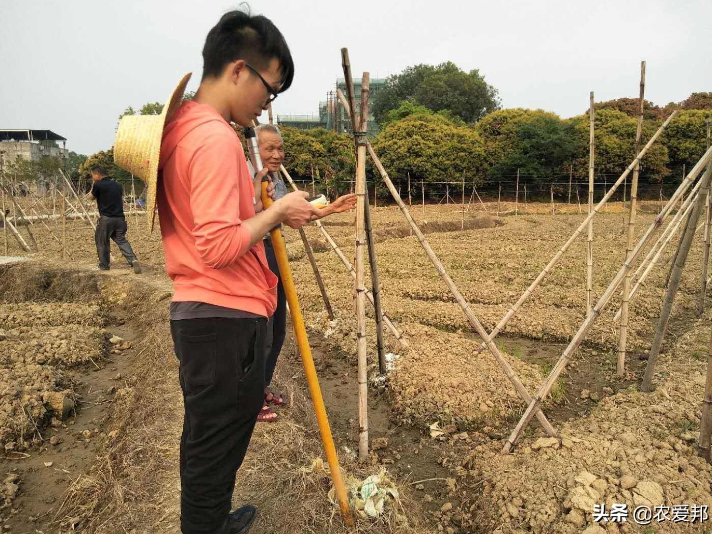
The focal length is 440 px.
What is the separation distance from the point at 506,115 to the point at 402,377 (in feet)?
66.0

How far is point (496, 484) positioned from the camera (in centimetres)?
260

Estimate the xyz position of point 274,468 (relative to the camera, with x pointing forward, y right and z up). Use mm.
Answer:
(2519, -469, -1158)

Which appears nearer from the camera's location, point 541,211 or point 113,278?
point 113,278

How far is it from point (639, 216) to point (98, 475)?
58.9ft

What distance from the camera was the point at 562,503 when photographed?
2.33 m

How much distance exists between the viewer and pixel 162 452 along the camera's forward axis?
2767 mm

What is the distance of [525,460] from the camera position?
2.73m

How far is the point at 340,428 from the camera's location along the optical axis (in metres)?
3.51

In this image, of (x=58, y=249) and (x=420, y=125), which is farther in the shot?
(x=420, y=125)

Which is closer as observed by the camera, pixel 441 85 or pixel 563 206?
pixel 563 206

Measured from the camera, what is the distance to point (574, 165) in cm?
1956

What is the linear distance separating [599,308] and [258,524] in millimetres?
2287

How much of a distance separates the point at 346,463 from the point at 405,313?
3049 mm

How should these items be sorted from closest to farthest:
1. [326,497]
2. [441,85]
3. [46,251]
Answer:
[326,497] < [46,251] < [441,85]

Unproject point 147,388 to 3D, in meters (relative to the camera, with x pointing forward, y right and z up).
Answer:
(3.80, -1.81, -1.05)

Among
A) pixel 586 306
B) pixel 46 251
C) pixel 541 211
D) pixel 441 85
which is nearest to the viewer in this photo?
pixel 586 306

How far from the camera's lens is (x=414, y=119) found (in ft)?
71.5

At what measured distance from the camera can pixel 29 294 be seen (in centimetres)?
751

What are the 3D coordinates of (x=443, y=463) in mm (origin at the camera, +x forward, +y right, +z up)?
(3055, 610, -1375)

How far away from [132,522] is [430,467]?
6.12ft

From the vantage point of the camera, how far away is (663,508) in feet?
7.29

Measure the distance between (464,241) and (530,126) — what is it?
11.1 meters
